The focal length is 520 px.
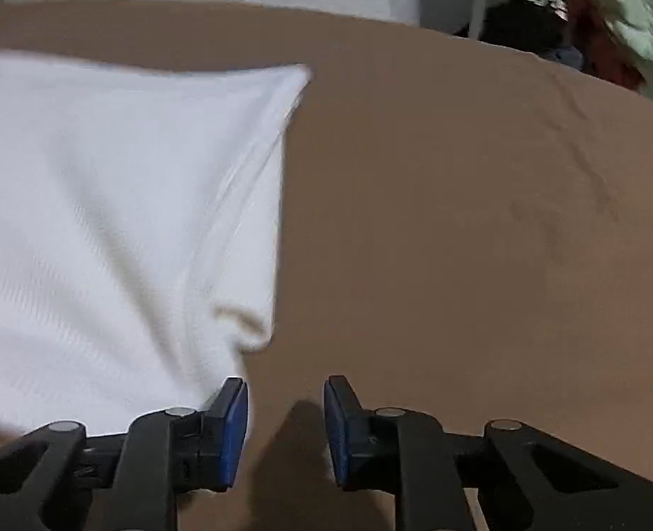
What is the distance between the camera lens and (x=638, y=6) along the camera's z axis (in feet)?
2.61

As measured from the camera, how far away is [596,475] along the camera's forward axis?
0.07 m

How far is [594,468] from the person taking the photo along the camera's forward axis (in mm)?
74

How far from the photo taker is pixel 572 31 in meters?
0.88

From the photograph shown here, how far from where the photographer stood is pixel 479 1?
0.89m

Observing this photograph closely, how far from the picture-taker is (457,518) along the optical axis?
62mm

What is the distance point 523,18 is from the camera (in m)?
0.90

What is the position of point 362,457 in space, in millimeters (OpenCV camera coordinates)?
(7, 36, 94)

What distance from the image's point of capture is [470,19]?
0.95m

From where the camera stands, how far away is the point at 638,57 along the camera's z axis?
835 mm
